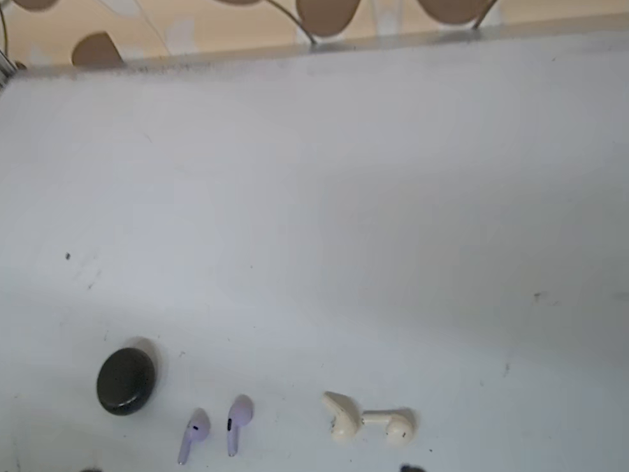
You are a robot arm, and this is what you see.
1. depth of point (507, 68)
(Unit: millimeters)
397
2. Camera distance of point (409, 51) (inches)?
16.9
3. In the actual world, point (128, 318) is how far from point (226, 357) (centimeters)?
10.6
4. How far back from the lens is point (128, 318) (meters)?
0.363
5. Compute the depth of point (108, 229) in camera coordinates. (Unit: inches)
16.3
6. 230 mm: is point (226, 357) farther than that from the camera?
Yes
